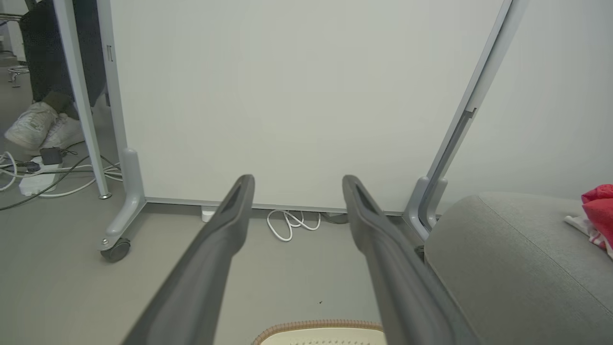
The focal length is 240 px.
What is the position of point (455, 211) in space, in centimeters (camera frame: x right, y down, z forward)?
(38.0, 11.6, 59.0)

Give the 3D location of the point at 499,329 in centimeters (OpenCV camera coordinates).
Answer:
(36.2, 30.8, 41.7)

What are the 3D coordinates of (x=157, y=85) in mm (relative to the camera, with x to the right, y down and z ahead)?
(-377, -205, 581)

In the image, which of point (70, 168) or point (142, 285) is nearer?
point (142, 285)

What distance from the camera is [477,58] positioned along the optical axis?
65.3 centimetres

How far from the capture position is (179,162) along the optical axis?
68.5 cm

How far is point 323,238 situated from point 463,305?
0.426 meters

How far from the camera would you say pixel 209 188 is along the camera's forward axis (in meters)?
0.739

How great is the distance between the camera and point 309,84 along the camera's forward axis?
2.067ft

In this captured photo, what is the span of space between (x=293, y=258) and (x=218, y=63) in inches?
23.03

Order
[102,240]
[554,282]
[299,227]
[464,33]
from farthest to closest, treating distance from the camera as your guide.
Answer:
[299,227]
[464,33]
[102,240]
[554,282]

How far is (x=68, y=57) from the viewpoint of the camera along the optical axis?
621 mm

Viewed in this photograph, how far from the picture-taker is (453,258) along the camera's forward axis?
55.4 centimetres

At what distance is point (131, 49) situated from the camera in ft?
1.758

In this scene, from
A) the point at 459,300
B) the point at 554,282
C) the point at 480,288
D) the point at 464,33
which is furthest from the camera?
the point at 464,33

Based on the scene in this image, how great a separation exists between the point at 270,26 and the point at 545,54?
0.805m

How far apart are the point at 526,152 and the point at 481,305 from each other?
2.175ft

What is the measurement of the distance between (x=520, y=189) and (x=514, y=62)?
528mm

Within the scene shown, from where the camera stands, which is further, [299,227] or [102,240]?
[299,227]

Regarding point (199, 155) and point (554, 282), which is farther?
point (199, 155)

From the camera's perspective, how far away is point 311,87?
63.4cm

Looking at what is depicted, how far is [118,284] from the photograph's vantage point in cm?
54.4

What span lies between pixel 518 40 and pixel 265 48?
0.710 metres
